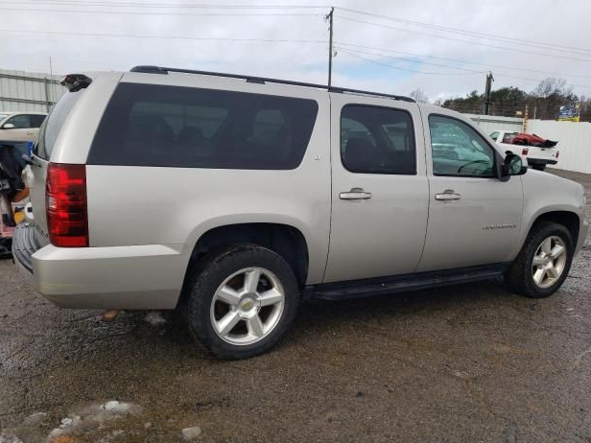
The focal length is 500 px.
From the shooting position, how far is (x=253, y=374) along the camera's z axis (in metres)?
3.22

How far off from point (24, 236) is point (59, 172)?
3.58 ft

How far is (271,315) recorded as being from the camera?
3.50m

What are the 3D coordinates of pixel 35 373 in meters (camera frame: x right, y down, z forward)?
(-1.63, 0.96, 3.15)

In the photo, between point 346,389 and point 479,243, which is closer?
point 346,389

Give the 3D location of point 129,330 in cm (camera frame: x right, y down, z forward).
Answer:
(-128, 84, 387)

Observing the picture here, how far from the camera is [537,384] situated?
3.21m

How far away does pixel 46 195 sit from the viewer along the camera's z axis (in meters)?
2.86

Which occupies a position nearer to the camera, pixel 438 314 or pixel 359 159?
pixel 359 159

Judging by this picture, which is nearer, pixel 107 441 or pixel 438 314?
pixel 107 441

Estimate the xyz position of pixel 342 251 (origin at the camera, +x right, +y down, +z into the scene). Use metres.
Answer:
(0.34, 0.22, 3.63)

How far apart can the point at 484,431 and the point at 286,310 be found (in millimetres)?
1439

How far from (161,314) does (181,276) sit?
1261 millimetres

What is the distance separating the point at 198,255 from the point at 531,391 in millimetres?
2291

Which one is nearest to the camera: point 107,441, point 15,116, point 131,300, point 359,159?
point 107,441

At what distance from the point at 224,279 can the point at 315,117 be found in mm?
1298

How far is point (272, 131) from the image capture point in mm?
3394

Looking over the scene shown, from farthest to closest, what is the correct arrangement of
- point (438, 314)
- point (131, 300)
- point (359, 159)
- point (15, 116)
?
1. point (15, 116)
2. point (438, 314)
3. point (359, 159)
4. point (131, 300)

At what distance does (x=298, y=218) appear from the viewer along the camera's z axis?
338 cm

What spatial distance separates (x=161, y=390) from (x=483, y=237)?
9.50 ft

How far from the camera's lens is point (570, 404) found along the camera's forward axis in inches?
117

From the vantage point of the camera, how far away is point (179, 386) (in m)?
3.03

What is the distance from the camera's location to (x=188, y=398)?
2910 millimetres
